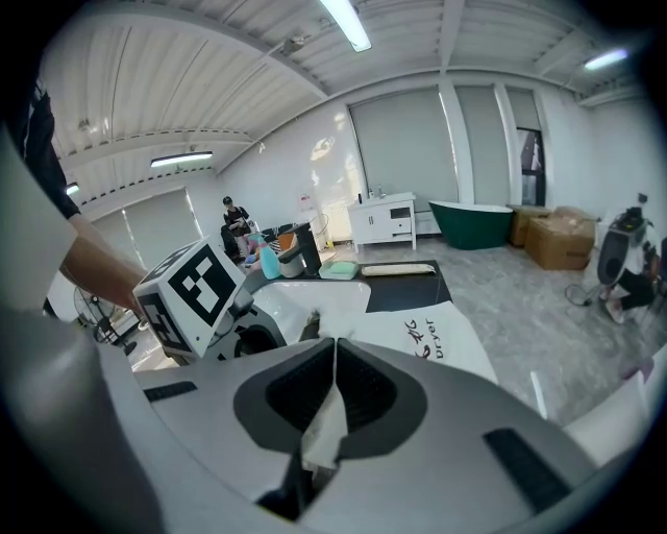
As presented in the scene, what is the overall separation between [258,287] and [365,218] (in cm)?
205.1

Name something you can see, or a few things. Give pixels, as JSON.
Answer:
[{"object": "printed bag", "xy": [417, 336]}]

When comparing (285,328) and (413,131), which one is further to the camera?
(413,131)

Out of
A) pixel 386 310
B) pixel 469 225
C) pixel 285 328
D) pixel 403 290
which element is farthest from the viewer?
pixel 469 225

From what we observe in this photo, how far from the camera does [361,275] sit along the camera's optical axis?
1.535 feet

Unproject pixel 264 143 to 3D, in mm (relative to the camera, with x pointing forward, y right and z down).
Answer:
(2799, -1580, -2658)

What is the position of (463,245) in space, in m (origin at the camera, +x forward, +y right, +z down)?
(1.824, 1.770, -0.249)

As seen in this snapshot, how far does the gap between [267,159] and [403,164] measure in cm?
282.4

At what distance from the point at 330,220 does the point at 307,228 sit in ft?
8.823

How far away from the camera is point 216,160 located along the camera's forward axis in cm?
312.9

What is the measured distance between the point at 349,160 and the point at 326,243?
1.671 m

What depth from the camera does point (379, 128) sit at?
2.089 meters

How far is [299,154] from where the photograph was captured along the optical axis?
268.4 cm

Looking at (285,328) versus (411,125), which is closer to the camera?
(285,328)

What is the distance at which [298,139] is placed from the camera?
253.9 centimetres

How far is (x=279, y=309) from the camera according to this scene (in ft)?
1.884

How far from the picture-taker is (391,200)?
211.0 cm

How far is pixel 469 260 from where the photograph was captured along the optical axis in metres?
1.600
